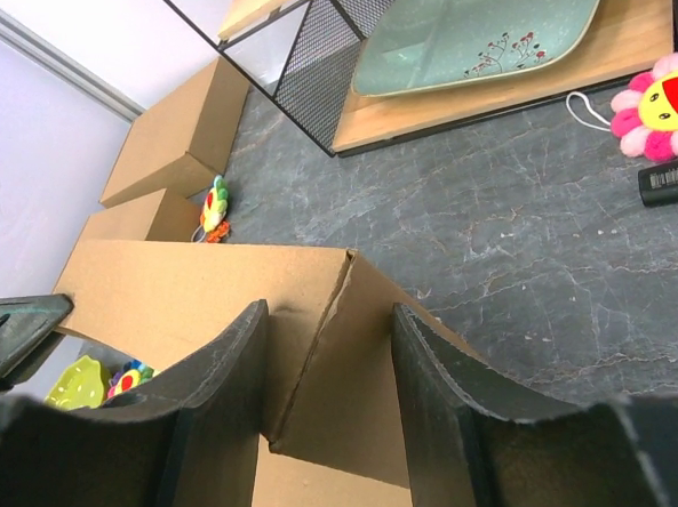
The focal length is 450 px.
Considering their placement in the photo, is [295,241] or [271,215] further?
[271,215]

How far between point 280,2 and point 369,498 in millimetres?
340

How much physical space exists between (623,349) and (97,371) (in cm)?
57.0

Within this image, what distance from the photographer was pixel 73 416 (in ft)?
0.137

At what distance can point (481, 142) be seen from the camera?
354 millimetres

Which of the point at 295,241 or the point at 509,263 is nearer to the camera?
the point at 509,263

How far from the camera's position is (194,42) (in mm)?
653

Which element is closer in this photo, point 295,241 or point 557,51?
point 557,51

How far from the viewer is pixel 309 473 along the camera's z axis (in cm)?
32.5

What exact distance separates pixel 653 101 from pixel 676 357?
0.151 meters

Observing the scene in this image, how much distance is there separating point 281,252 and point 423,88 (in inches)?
10.13

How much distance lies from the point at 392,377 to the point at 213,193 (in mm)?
462

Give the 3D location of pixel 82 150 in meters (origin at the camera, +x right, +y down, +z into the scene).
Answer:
(-0.446, -0.180, 0.772)

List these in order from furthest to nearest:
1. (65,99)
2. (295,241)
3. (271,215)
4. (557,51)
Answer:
(65,99)
(271,215)
(295,241)
(557,51)

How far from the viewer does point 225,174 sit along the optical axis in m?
0.618

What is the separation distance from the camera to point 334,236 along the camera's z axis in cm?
41.9

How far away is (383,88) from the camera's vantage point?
0.414m

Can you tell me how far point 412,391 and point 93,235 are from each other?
2.245ft

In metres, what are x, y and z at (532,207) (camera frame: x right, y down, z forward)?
(0.132, -0.032, 0.303)

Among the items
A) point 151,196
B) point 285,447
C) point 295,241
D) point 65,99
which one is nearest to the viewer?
point 285,447

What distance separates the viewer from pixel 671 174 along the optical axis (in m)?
0.244

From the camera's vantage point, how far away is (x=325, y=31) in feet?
1.549

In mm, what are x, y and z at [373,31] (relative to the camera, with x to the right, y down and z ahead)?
(35, -226, 451)
